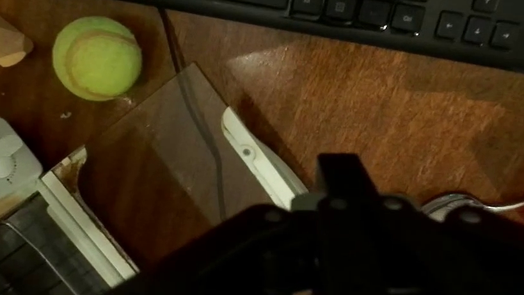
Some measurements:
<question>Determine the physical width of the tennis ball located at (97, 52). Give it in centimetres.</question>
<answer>6.2 centimetres</answer>
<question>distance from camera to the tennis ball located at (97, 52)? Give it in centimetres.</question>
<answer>33.0 centimetres</answer>
